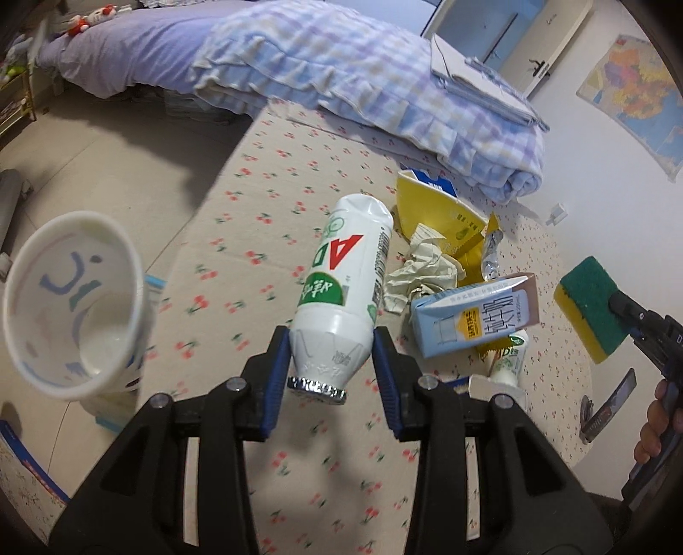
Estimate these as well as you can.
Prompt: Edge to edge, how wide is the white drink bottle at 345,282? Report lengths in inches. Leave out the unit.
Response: 1.4

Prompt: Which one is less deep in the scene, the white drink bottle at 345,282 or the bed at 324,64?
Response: white drink bottle

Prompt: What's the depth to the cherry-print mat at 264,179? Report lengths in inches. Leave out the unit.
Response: 10.7

